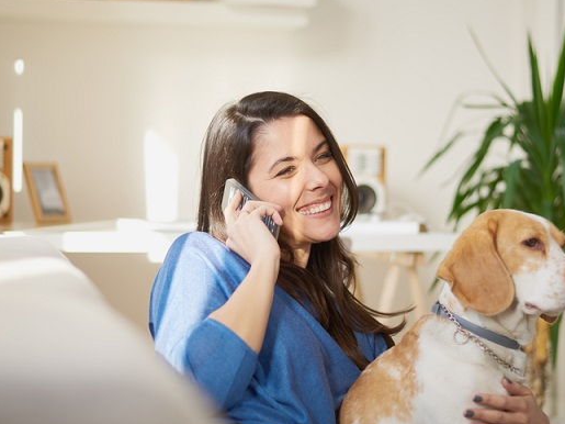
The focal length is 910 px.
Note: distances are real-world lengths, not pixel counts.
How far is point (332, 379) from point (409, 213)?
8.37 ft

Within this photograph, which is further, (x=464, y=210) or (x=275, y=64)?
(x=275, y=64)

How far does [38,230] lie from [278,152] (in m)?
1.58

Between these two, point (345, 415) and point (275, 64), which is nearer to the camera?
point (345, 415)

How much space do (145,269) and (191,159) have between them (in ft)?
1.67

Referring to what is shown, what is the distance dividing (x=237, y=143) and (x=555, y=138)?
1.78 metres

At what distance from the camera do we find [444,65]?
4192 mm

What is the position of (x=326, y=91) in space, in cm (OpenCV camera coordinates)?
(20, -54, 407)

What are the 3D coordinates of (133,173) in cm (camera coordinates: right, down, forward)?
(-63, -17, 391)

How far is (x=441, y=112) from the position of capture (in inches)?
165

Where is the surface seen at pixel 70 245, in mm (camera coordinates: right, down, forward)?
(-693, 109, 3018)

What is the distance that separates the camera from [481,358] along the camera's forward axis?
143cm

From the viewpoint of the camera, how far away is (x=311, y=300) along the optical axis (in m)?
1.66

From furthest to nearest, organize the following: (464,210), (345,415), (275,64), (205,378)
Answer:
(275,64), (464,210), (345,415), (205,378)

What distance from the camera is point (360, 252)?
3.50m

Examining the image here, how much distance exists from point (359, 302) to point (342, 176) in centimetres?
27

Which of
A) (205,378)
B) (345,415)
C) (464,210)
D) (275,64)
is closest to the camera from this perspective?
(205,378)

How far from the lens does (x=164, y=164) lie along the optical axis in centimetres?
393

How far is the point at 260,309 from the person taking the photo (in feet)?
4.47

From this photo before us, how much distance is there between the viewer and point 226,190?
175cm

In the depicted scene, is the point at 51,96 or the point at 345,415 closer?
the point at 345,415

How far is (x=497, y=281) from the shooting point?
1.44m

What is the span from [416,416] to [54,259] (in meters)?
0.65
